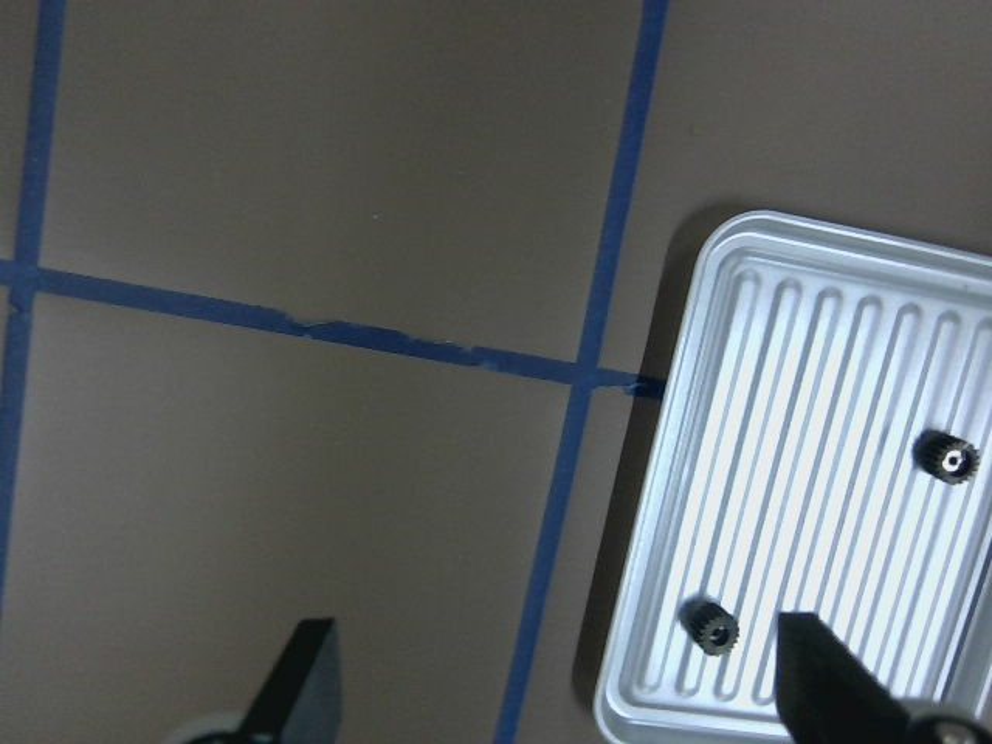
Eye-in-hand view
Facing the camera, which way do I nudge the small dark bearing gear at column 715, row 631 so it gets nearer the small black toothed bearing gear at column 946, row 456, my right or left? Left.
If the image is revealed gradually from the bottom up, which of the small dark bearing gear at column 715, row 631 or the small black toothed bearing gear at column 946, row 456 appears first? The small dark bearing gear.
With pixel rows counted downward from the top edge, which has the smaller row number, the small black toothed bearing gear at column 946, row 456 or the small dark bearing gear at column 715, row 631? The small black toothed bearing gear.
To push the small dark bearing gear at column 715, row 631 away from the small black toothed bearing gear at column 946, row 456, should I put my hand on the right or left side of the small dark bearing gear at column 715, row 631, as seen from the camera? Right.
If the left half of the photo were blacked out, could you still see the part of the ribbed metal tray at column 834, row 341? Yes.
